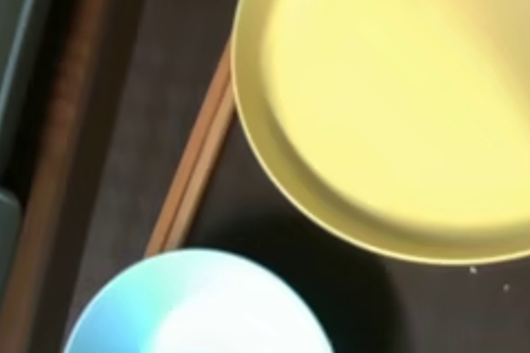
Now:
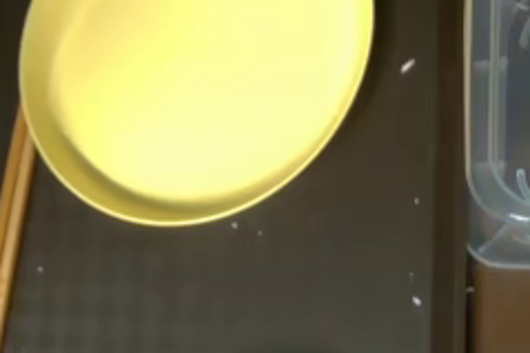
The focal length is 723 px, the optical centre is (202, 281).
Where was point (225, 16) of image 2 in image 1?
[513, 3]
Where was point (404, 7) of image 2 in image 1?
out of view
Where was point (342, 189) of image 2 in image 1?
out of view
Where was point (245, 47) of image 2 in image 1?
out of view
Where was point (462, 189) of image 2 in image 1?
out of view
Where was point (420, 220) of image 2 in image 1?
out of view
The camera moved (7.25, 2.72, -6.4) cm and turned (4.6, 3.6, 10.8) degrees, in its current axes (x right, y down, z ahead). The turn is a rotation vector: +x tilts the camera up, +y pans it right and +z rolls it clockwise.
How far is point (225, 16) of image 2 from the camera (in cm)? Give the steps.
Match in image 1: (513, 3)
Lens distortion: small
Corrected for the turn = (513, 3) rotated by (-4.6, -3.6, -10.8) degrees = (404, 27)
Shift in x = 404 - 225 = 179 px
Pixels from centre = 404 - 202 = 202 px
Depth = (focal length · move right - pixels from centre · move ahead) / shift = (723 · 7.25 - 202 · (-6.4)) / 179 = (5241.75 - (-1292.8)) / 179 = 6534.55 / 179 = 36.5 cm
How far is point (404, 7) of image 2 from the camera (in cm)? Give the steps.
Match in image 1: out of view, so can't triangulate
Depth ≈ 33.1 cm
